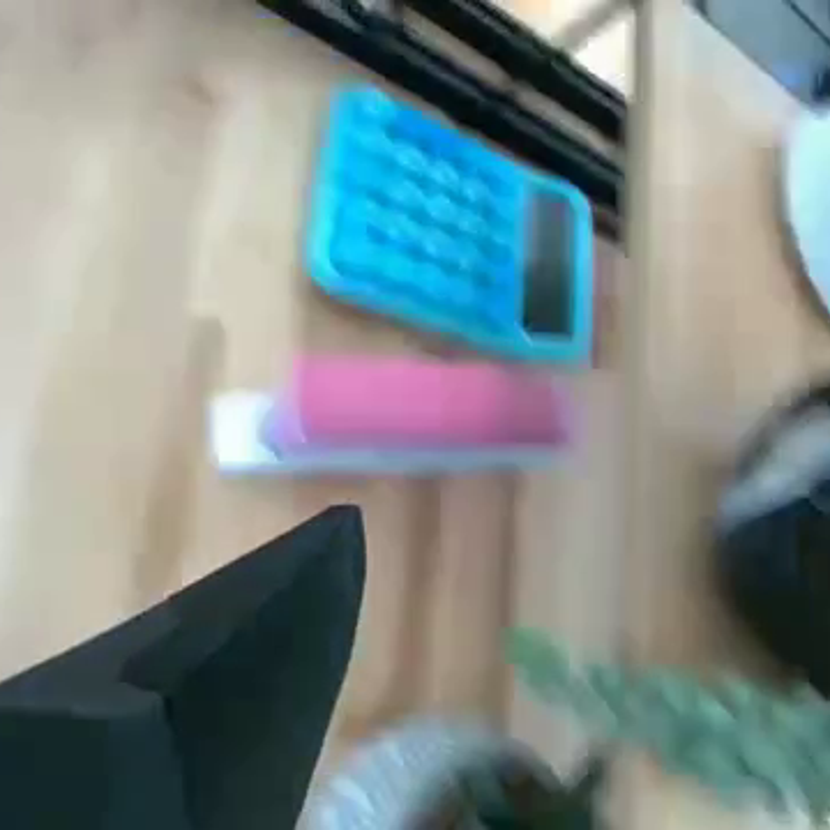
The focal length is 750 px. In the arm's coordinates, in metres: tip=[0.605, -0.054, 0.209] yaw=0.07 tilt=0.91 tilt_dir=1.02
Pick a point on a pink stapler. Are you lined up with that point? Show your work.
Pink stapler: at (423, 409)
Where the gripper would land, going straight down: (187, 620)
Offset right in the image ≈ 0.053 m
Offset up in the image ≈ 0.072 m
Image right, in the arm's axes = (cos(yaw), sin(yaw)) = (cos(0.07), sin(0.07)) = (0.998, 0.070)
Image up, in the arm's axes = (-sin(yaw), cos(yaw)) = (-0.070, 0.998)
Move = offset right × image right + offset up × image up = 0.053 × (0.998, 0.070) + 0.072 × (-0.070, 0.998) = (0.048, 0.076) m
Target = tip + move = (0.605, -0.054) + (0.048, 0.076) = (0.653, 0.022) m
Length of the move = √(0.048² + 0.076²) = 0.090 m
Lined up (within 0.02 m)? 0.090 ≥ 0.02, so no
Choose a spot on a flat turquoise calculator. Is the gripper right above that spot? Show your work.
Flat turquoise calculator: at (448, 227)
Where the gripper would land, going straight down: (187, 620)
Offset right in the image ≈ 0.095 m
Offset up in the image ≈ 0.197 m
Image right, in the arm's axes = (cos(yaw), sin(yaw)) = (cos(0.07), sin(0.07)) = (0.998, 0.070)
Image up, in the arm's axes = (-sin(yaw), cos(yaw)) = (-0.070, 0.998)
Move = offset right × image right + offset up × image up = 0.095 × (0.998, 0.070) + 0.197 × (-0.070, 0.998) = (0.081, 0.203) m
Target = tip + move = (0.605, -0.054) + (0.081, 0.203) = (0.686, 0.149) m
Length of the move = √(0.081² + 0.203²) = 0.219 m
Lined up (within 0.02 m)? 0.219 ≥ 0.02, so no
